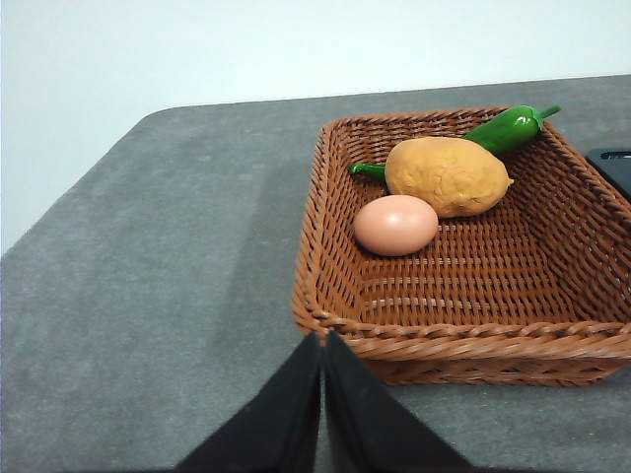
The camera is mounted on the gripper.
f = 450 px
Could you tell me how long the pale pinkish fruit @ column 394, row 225 is in the real world? (Unit: cm) Answer in a sentence.
I make the pale pinkish fruit @ column 394, row 225 about 6.0 cm.
Could you tell me the width of the pale pinkish fruit @ column 394, row 225? (Unit: cm) Tell me briefly.
Somewhere near 4.3 cm.
How do the green pepper @ column 510, row 126 and the wicker basket @ column 435, row 346 compare, which is closer to the camera? Answer in a sentence.
The wicker basket is closer to the camera.
I'd like to know the distance between the green pepper @ column 510, row 126 and the wicker basket @ column 435, row 346. (Unit: cm) Answer in a sentence.
It comes to 24.7 cm.
Compute the norm of the vector from the orange round fruit @ column 450, row 176 to the pale pinkish fruit @ column 394, row 225. (Unit: cm) Answer in a sentence.
My estimate is 5.9 cm.
Find the distance between the orange round fruit @ column 450, row 176 and the camera. (Unit: cm) Tell me briefly.
Somewhere near 32.5 cm.
